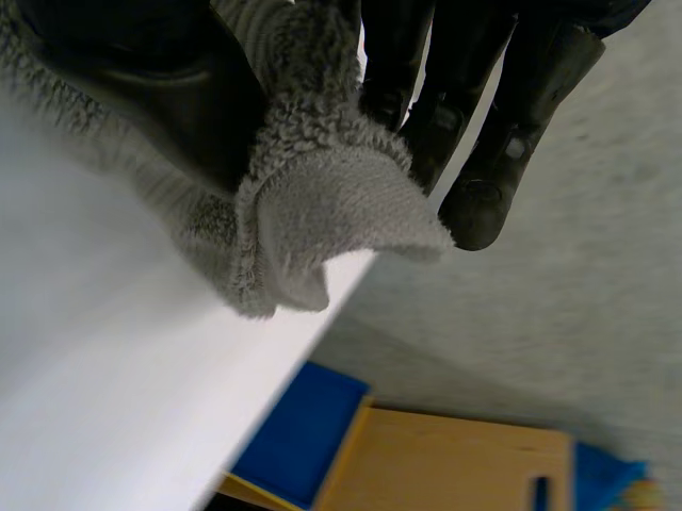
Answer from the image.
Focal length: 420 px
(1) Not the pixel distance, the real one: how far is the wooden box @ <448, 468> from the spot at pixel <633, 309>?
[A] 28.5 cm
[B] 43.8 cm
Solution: B
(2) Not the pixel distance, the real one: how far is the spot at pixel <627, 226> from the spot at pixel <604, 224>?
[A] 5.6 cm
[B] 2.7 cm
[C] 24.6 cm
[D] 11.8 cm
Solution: B
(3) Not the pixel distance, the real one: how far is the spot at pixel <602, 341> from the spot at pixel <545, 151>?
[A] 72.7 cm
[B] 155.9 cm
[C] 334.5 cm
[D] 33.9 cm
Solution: D
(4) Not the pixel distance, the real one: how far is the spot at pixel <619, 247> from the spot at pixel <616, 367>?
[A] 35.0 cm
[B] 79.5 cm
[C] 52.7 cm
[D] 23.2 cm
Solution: D
